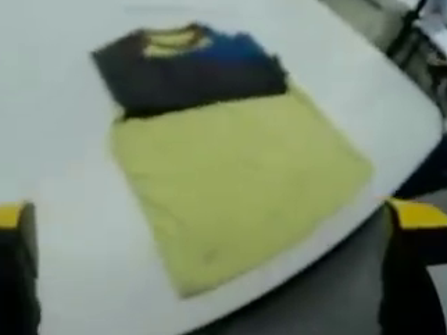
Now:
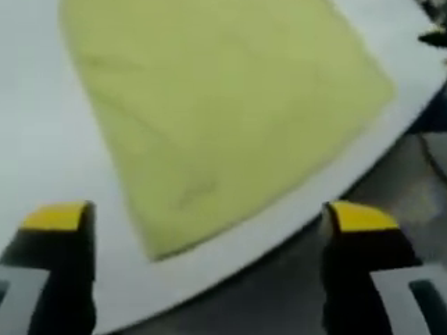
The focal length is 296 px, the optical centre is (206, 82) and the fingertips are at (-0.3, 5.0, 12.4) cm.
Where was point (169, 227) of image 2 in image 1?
[192, 278]
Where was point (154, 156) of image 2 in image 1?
[182, 235]
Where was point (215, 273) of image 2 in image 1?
[225, 307]
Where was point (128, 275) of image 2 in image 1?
[164, 308]
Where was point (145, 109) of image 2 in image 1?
[174, 206]
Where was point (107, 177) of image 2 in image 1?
[149, 248]
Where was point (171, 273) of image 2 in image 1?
[194, 307]
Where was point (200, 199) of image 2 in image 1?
[213, 260]
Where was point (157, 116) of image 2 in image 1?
[182, 210]
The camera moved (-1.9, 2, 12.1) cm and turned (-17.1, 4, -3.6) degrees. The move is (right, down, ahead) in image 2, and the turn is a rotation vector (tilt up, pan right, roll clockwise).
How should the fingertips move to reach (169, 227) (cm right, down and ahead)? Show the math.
In image 1: (192, 278)
Lens distortion: too large to triangulate
Estimated depth ≈ 17.6 cm
Right of the camera ≈ -2.4 cm
Down from the camera ≈ 9.5 cm
From the fingertips = (right, down, depth) - fingertips = (-2.4, 9.5, 17.6) - (-0.3, 5.0, 12.4) = (-2.1, 4.5, 5.2) cm
Between the fingers? no
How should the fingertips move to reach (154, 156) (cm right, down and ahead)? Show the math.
In image 1: (182, 235)
Lens distortion: too large to triangulate
Estimated depth ≈ 19.9 cm
Right of the camera ≈ -3.6 cm
Down from the camera ≈ 5.1 cm
From the fingertips = (right, down, depth) - fingertips = (-3.6, 5.1, 19.9) - (-0.3, 5.0, 12.4) = (-3.3, 0.1, 7.5) cm
Between the fingers? no
